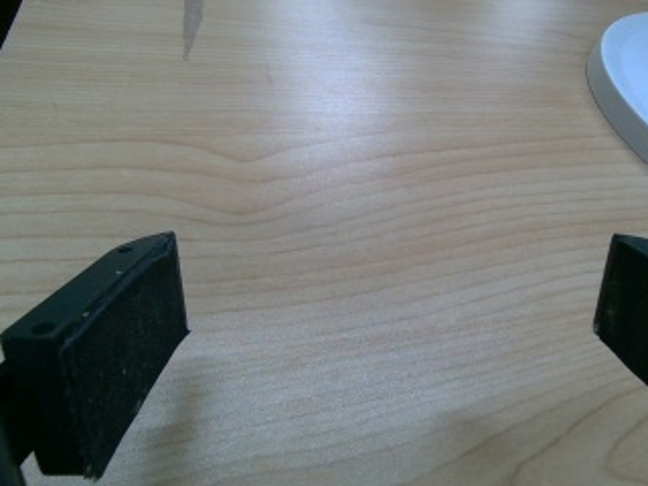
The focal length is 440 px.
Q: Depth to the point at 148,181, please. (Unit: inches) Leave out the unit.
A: 6
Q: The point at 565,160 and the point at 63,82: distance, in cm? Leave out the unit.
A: 21
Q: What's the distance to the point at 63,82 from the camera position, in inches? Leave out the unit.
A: 7
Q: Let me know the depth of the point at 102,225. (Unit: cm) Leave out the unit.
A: 14
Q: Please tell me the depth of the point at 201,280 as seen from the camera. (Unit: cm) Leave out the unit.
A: 13
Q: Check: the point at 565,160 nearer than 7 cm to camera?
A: nope
